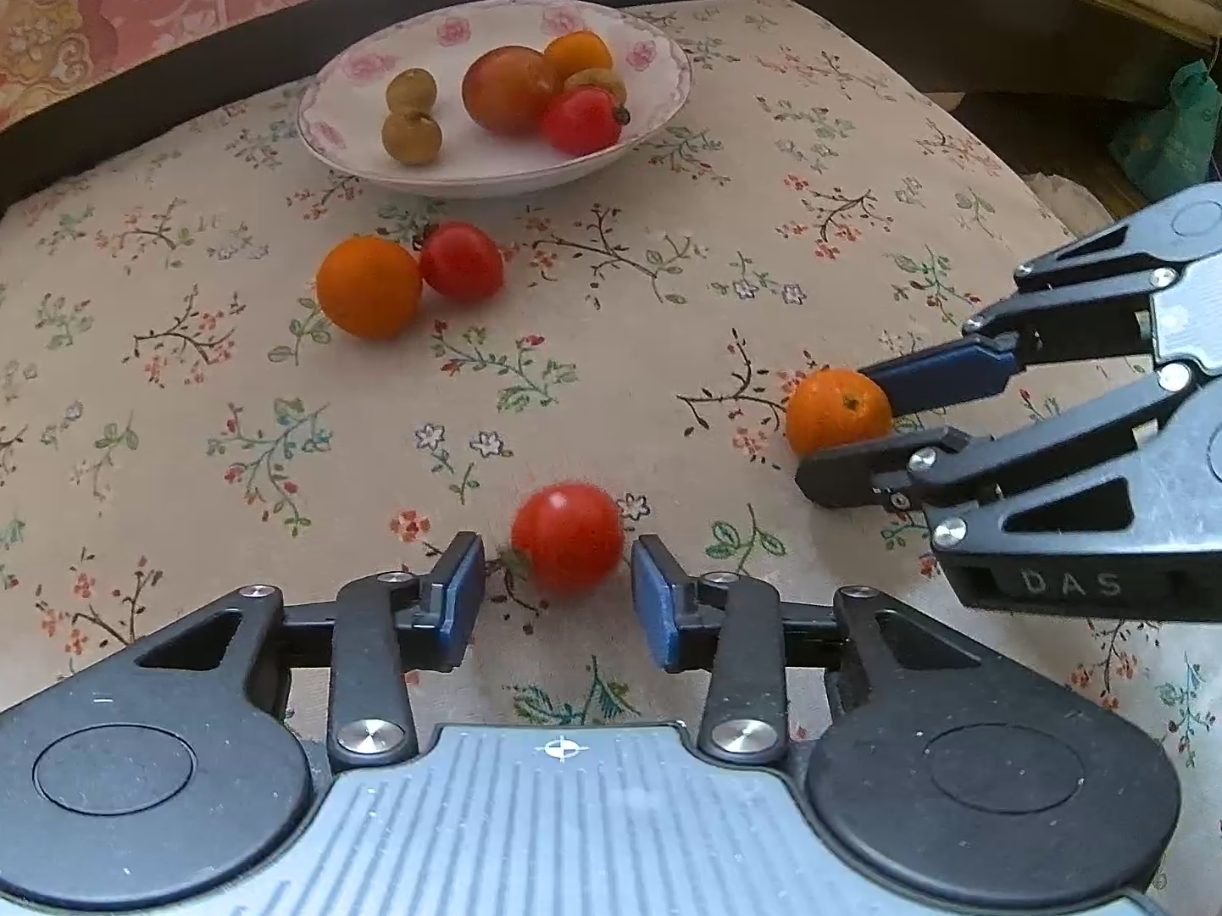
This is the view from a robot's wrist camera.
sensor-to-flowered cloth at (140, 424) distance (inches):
8
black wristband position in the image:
No black wristband visible.
